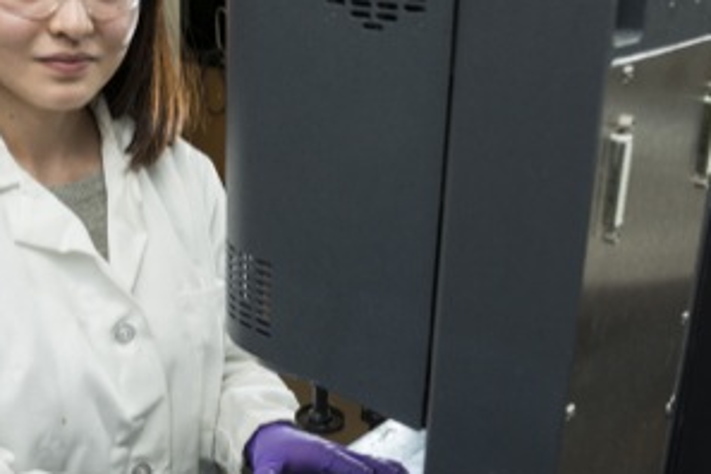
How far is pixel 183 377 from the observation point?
1.17 m

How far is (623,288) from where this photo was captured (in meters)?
0.57

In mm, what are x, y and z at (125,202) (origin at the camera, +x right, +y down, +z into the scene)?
(-286, -43, 1167)

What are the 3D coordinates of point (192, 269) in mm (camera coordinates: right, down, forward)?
(-208, 41, 1210)

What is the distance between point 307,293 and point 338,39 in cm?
17

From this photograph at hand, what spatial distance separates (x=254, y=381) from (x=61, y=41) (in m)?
0.50

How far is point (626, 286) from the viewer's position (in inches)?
22.4

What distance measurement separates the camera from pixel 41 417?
1.04 meters

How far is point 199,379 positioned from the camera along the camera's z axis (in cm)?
119

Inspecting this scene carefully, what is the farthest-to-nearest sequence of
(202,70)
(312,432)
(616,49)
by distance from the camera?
(202,70), (312,432), (616,49)

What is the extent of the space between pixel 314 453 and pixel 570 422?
436 mm

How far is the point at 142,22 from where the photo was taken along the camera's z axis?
1.19 meters

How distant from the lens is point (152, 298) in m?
1.15

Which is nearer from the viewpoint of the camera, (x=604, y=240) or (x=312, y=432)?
(x=604, y=240)

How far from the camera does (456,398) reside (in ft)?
1.86

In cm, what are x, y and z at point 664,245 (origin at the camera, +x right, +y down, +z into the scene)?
(18, 0, 62)

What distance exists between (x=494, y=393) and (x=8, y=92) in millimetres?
782

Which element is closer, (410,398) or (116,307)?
(410,398)

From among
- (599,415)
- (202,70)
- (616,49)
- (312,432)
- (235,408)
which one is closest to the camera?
(616,49)

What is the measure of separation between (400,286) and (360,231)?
0.14 ft

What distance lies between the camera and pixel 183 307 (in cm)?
117

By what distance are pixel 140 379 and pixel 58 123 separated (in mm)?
339

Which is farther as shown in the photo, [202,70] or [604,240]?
[202,70]
